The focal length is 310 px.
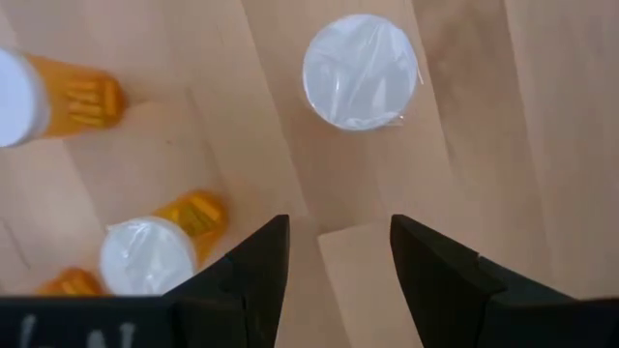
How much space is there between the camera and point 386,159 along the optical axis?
0.197m

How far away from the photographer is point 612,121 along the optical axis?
18.5 centimetres

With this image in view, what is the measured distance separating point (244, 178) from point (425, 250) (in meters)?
0.147

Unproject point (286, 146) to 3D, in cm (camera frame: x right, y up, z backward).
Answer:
(-1.4, 1.8, -19.9)

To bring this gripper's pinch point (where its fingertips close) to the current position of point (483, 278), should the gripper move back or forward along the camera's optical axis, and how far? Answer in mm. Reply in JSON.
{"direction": "back", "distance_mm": 48}

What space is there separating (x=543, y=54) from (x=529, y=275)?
5.49 inches

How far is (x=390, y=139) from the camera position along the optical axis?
0.637 feet

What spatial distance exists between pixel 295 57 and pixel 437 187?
11.9cm

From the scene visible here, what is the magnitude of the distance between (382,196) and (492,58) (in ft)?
0.340

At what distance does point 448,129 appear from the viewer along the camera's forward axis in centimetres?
19.1

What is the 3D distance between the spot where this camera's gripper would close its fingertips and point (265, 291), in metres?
0.039

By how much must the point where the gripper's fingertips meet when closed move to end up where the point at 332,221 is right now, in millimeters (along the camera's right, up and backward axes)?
(5, -12, -98)

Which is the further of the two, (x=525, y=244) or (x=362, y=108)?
(x=525, y=244)

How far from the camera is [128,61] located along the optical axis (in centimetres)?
19.4

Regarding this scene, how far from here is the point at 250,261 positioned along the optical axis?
70 mm

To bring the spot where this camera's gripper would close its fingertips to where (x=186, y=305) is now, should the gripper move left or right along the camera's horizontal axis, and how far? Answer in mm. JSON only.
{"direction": "left", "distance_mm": 26}

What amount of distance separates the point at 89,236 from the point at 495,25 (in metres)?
0.295

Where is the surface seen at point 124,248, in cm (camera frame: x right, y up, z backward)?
(-8.7, -3.5, -14.7)

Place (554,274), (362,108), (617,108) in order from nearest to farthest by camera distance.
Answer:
(362,108), (617,108), (554,274)

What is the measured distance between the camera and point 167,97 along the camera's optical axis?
19.7 centimetres

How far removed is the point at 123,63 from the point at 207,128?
0.065m

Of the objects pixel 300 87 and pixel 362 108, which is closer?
pixel 362 108

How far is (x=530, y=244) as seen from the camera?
0.202m

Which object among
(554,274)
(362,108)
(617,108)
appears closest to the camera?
(362,108)

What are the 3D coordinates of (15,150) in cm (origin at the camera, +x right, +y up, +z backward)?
(-19.7, 1.7, -20.9)

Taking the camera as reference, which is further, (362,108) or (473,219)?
(473,219)

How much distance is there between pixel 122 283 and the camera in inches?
5.89
